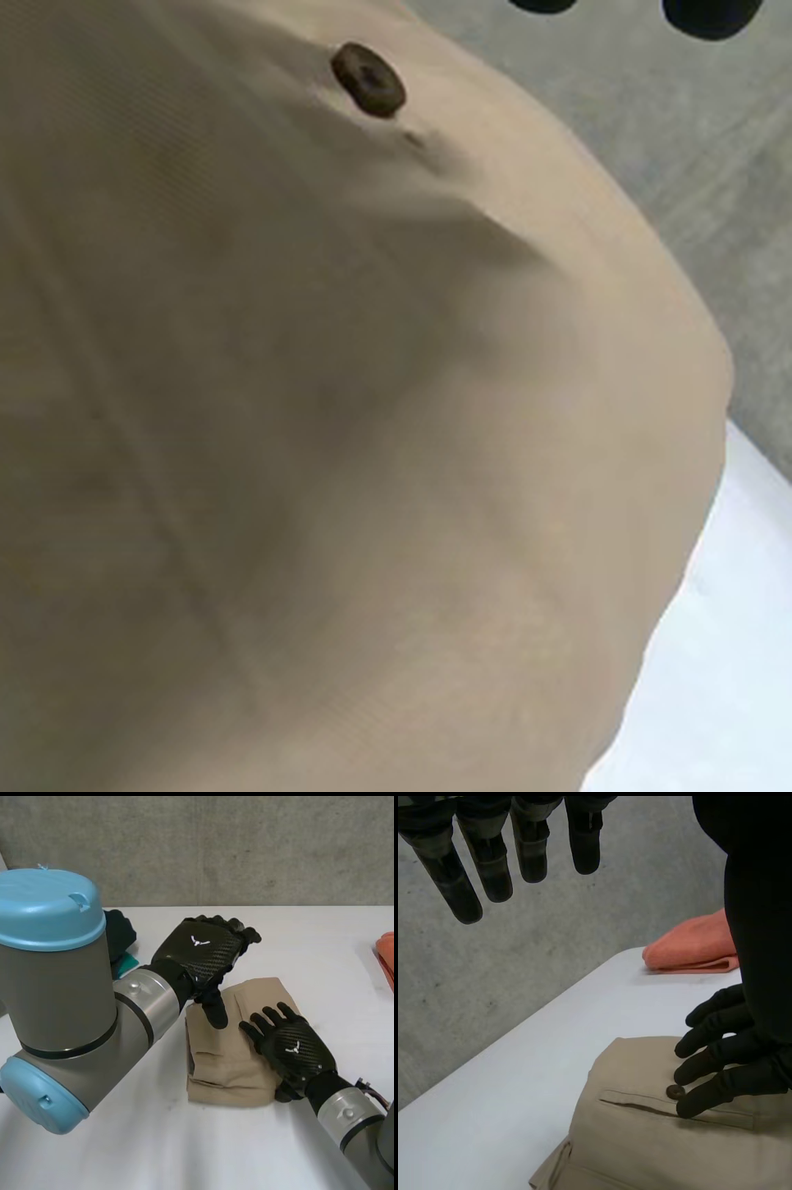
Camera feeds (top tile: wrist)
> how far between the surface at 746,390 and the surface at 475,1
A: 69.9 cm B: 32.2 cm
B
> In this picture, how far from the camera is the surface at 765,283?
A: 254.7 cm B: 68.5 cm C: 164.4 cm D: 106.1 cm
B
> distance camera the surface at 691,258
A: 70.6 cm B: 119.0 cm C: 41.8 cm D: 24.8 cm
A
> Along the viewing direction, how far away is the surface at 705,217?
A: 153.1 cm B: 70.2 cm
B
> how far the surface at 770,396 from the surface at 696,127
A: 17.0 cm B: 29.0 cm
A
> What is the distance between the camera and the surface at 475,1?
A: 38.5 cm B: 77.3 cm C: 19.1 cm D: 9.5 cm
B
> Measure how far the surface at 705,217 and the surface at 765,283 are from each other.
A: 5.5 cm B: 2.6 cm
A
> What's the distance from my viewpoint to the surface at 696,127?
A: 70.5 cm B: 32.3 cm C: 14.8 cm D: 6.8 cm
A
